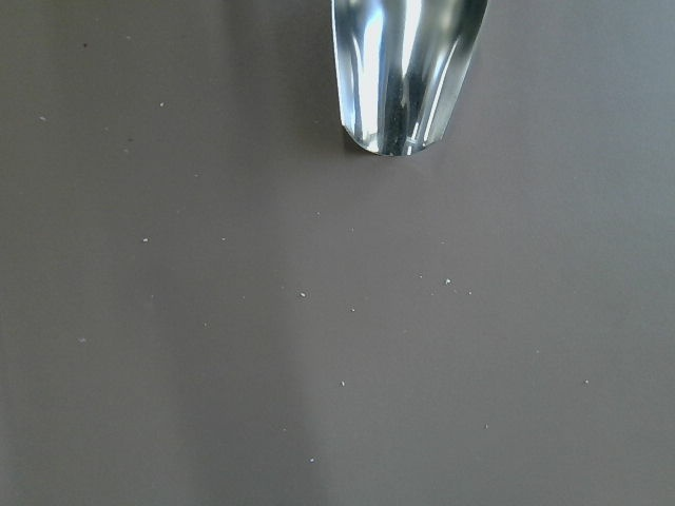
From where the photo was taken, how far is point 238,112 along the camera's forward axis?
0.340 metres

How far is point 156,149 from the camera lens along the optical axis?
342mm

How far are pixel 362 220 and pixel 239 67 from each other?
13.6cm

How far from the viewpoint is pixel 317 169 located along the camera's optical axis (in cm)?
34.1

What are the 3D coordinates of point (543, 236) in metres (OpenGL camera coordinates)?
(0.142, 0.010, -0.339)

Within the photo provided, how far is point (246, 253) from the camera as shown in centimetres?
34.4

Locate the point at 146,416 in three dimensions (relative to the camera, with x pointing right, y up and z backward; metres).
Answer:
(-0.138, -0.119, -0.350)

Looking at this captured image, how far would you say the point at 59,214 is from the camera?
34.6 cm

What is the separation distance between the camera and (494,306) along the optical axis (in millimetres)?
342

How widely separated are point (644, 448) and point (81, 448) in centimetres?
40.3

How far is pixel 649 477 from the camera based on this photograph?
34.4cm

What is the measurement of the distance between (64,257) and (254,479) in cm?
20.8

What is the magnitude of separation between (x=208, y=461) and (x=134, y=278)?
0.463ft

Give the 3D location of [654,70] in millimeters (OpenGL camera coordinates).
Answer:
(216, 124, -333)

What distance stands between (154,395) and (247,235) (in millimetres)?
133

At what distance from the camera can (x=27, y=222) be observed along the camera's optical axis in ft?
1.136

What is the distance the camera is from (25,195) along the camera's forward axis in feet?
1.134

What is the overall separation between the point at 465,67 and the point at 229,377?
26.8 cm
